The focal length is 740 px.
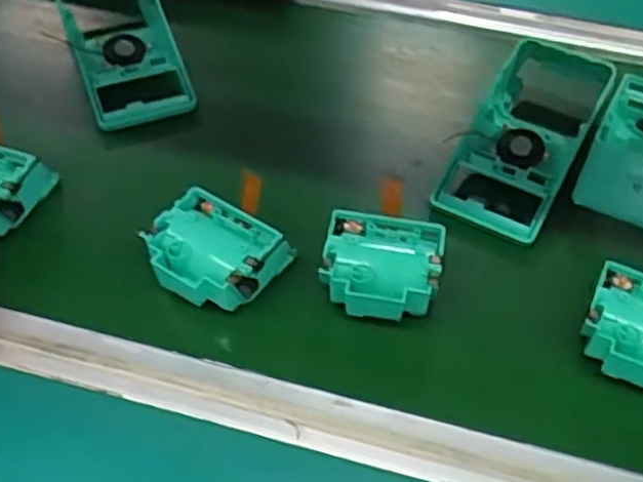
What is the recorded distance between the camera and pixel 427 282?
451 millimetres

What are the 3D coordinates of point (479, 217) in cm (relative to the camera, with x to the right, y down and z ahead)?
(11.4, -1.7, 52.6)

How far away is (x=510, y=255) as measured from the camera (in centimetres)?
51.1

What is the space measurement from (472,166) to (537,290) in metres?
0.114

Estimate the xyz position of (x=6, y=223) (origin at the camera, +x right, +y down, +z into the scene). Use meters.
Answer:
(-0.218, -0.012, 0.515)

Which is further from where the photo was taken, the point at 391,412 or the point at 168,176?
the point at 168,176

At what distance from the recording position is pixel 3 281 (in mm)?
498

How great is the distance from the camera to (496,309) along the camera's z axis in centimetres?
48.4

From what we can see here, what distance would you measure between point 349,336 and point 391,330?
0.028 meters

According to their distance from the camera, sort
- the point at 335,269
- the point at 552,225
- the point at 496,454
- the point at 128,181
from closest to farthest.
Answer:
the point at 496,454
the point at 335,269
the point at 552,225
the point at 128,181

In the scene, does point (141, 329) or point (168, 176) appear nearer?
point (141, 329)

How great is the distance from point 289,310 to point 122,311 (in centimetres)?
11.3

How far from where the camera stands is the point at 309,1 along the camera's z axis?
74.9 cm

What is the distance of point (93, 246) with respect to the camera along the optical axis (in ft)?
1.766

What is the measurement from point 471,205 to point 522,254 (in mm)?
51

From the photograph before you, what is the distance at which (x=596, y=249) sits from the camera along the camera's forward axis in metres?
0.511

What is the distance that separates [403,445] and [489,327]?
0.347ft

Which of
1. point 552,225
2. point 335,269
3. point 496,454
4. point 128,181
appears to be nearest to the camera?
point 496,454

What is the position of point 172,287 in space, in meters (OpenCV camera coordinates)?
(-0.094, 0.030, 0.470)

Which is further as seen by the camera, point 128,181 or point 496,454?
point 128,181

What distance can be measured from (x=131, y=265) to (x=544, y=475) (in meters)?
0.311

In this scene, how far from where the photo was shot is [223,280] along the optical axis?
0.459 m

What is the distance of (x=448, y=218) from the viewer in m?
0.532
